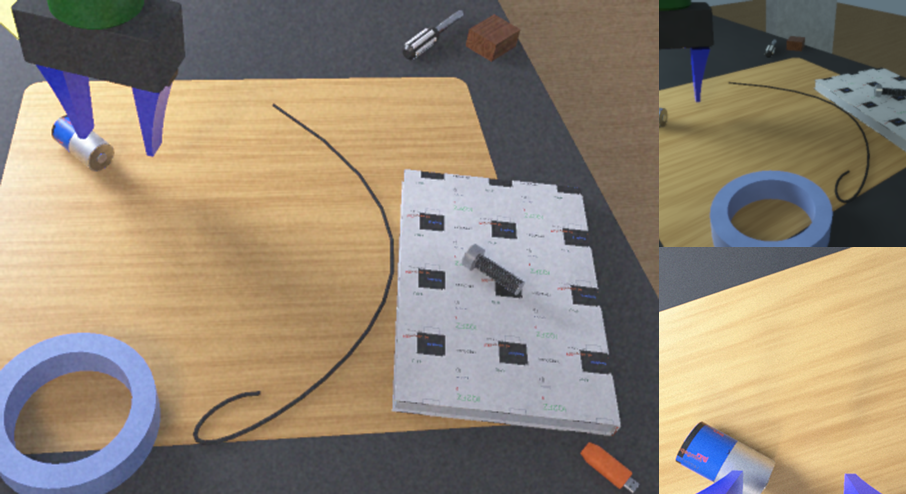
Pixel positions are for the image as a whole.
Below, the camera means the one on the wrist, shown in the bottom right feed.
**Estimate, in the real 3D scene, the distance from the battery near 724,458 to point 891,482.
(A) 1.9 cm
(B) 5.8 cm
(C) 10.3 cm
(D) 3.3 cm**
C

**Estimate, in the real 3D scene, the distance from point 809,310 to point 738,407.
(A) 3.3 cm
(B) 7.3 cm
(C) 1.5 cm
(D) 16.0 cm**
B

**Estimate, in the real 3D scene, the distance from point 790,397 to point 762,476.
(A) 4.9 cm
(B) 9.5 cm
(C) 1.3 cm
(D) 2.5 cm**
A

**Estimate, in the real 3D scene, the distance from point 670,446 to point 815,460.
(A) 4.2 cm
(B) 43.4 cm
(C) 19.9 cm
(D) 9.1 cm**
D

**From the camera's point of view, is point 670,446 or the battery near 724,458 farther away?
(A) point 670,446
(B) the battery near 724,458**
A

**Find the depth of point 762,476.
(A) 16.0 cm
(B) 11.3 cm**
A

